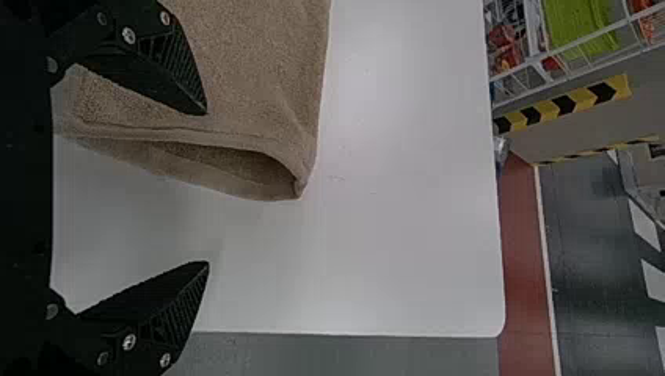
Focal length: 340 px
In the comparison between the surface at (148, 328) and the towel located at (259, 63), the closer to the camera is the surface at (148, 328).
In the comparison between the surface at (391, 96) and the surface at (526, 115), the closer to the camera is the surface at (391, 96).
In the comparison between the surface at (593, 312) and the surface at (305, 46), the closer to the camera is the surface at (305, 46).
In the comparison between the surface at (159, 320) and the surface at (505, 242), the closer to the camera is the surface at (159, 320).
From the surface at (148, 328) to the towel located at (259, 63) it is 21.1 cm.
